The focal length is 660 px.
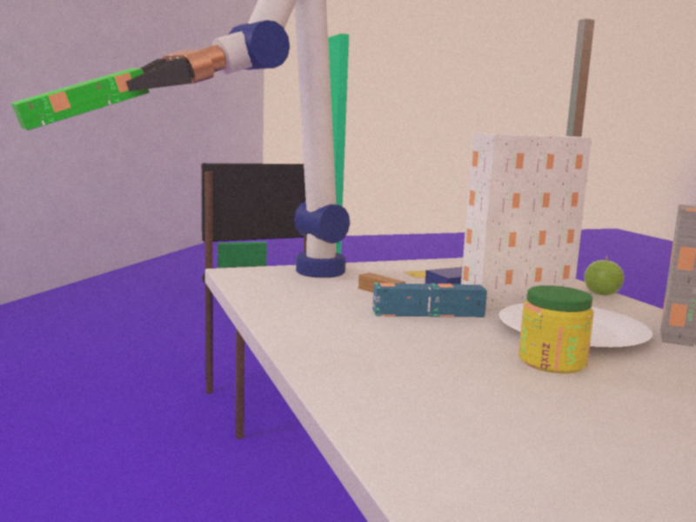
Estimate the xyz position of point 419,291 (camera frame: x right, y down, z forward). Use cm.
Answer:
(11.3, 4.9, 103.8)

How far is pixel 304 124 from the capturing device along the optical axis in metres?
1.230

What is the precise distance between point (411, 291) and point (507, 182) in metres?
0.238

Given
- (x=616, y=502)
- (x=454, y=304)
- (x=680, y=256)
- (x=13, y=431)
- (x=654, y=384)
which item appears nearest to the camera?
(x=616, y=502)

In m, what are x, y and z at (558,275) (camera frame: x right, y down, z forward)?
(0.370, 0.025, 1.155)

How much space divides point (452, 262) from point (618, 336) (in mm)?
534

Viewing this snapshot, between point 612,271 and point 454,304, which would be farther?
point 612,271

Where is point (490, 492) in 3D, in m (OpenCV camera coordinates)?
(0.120, 0.195, 0.554)

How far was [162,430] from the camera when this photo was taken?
215.3 centimetres

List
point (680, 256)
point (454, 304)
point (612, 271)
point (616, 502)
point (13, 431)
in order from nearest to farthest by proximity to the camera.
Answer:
point (616, 502) → point (680, 256) → point (454, 304) → point (612, 271) → point (13, 431)

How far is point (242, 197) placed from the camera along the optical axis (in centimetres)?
235.9

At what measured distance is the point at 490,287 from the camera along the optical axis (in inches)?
42.95

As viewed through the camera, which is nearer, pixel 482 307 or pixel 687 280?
pixel 687 280

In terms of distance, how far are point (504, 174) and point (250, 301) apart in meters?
0.462

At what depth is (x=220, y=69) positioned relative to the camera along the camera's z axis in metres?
1.076

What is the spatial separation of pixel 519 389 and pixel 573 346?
0.326ft

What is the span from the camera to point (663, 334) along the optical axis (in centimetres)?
96.8

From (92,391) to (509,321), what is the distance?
6.240 ft

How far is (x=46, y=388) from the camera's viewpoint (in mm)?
2437

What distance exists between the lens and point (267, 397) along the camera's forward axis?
2440mm

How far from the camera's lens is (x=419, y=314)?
1.046 meters

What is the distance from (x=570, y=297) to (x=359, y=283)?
0.455 metres
